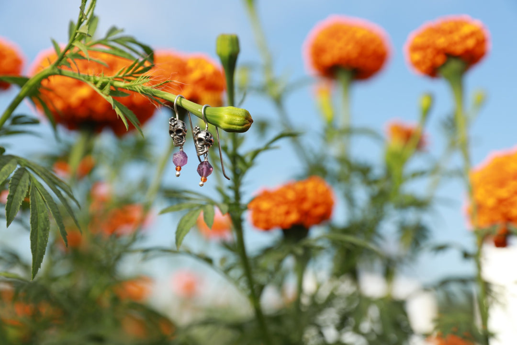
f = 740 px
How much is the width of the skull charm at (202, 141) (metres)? 0.009
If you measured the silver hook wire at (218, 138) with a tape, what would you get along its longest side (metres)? 0.036
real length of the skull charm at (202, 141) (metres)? 0.013
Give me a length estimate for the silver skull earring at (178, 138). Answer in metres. 0.037
